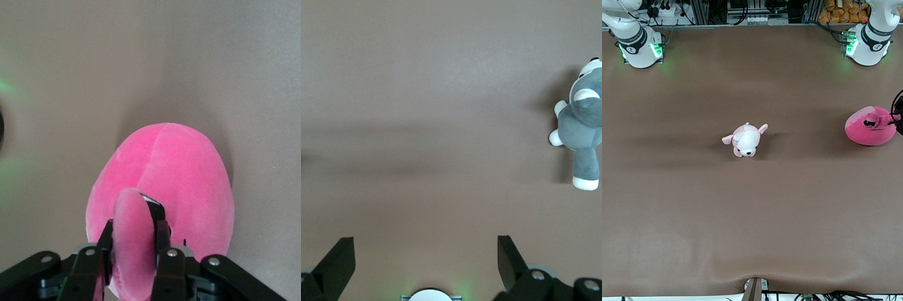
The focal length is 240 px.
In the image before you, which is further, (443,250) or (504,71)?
(443,250)

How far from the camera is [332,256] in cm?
12.1

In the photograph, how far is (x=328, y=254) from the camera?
4.85 inches

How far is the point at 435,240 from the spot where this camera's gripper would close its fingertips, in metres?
0.559

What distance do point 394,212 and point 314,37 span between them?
48.1 cm

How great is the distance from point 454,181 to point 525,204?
204 mm

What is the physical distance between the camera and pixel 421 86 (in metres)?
0.589

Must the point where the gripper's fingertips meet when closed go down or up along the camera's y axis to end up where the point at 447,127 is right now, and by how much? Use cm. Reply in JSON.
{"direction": "up", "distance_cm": 12.0}

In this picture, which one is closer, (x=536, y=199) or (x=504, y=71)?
(x=504, y=71)

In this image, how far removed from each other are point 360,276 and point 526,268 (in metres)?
0.742

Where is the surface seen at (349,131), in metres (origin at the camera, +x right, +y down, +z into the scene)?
(-0.260, -0.049, 0.610)

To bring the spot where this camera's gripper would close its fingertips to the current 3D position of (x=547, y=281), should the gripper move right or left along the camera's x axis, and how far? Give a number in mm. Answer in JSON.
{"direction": "right", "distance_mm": 57}

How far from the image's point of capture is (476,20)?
558mm

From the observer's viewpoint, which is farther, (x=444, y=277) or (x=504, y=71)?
(x=444, y=277)

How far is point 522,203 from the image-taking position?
2.185ft

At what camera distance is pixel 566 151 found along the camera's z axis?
0.635m

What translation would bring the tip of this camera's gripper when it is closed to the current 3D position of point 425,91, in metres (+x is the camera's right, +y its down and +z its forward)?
(-0.047, -0.205, 0.429)

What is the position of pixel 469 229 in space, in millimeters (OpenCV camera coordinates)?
(50, 220, 680)

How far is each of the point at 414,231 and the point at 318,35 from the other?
0.554m

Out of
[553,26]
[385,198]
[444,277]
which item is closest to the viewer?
[553,26]

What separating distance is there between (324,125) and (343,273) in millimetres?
559

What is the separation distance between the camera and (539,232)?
0.687 metres

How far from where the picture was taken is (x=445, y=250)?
2.280 feet

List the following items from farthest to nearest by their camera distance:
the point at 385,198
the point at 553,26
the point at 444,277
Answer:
the point at 444,277, the point at 385,198, the point at 553,26

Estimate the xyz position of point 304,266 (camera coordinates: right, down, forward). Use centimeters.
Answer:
(-44.0, 34.5, 69.8)

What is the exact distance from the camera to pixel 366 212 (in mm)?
661

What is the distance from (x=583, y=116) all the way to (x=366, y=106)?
488mm
